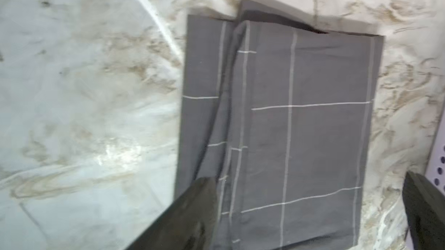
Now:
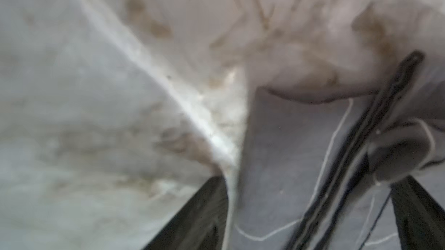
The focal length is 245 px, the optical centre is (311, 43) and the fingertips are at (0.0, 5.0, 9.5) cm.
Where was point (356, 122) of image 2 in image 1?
[229, 31]
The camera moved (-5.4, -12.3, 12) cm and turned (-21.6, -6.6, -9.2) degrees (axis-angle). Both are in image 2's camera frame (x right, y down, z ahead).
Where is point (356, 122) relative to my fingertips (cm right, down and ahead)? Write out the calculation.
Match in image 1: (229, 31)
Lens distortion: small
Without the rotation = (229, 31) rotated by (21.6, 6.6, 9.2) degrees = (264, -78)
Disparity in y = -78 − 122 = -200 px
Pixels from centre = -78 − 43 = -121 px
Depth = (focal length × move down − pixels from centre × move ahead) / disparity = (245 × (-12.3) − (-121) × 12) / (-200) = (-3013.5 − (-1452)) / (-200) = -1561.5 / (-200) = 7.8 cm
Right of the camera ≈ 1.4 cm
Down from the camera ≈ 2.3 cm
Offset = (right, down, depth) − fingertips = (1.4, 2.3, 7.8) − (0.0, 5.0, 9.5) = (1.4, -2.7, -1.7) cm
Between the fingers? no
